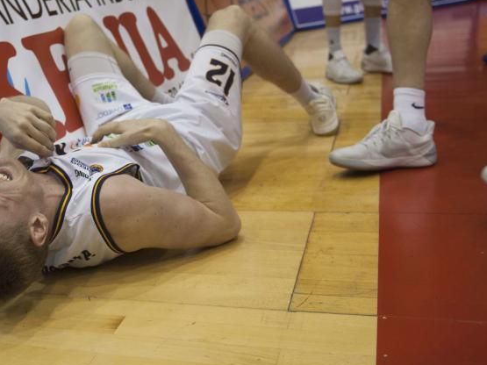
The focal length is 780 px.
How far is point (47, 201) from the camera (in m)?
1.91
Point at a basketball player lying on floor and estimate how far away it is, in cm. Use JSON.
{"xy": [119, 161], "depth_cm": 208.4}
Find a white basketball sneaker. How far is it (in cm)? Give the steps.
Position in the image: (389, 147)
Edge pixels: (329, 158), (433, 140)
Size in the image = √((433 - 329)² + (158 - 140)²) = 106 px
Real size ≈ 32.3 cm
Depth = focal length × real size / size in the image = 780 × 32.3 / 106 = 237.7 cm
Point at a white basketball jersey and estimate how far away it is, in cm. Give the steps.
Position in the image: (85, 196)
Edge pixels: (43, 269), (139, 145)
Size in the image = √((139 - 43)² + (269 - 145)²) = 157 px
Real size ≈ 40.3 cm
Depth = focal length × real size / size in the image = 780 × 40.3 / 157 = 200.2 cm
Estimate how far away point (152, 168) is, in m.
2.17
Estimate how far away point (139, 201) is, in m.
1.90
